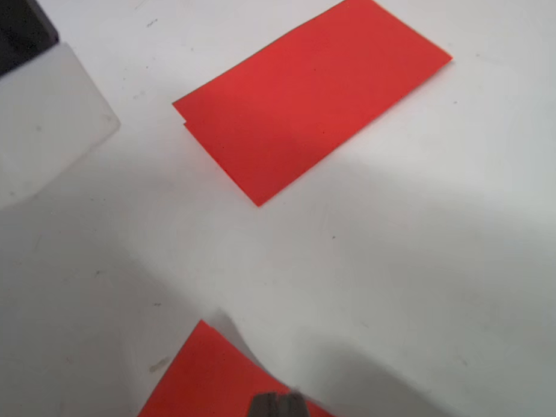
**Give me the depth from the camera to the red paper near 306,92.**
Around 22.2 cm.

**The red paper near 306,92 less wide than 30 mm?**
No

